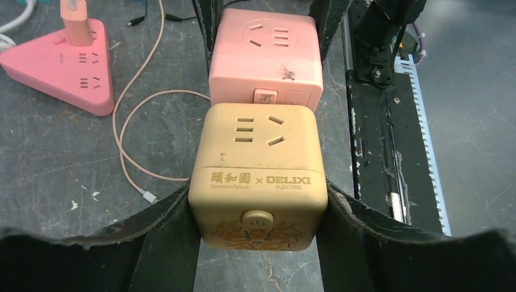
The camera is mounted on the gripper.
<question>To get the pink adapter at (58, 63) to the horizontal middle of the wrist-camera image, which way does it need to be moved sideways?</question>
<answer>right</answer>
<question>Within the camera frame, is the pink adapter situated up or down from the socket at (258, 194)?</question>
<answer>up</answer>
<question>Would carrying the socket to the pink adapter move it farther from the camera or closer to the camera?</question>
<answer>farther</answer>
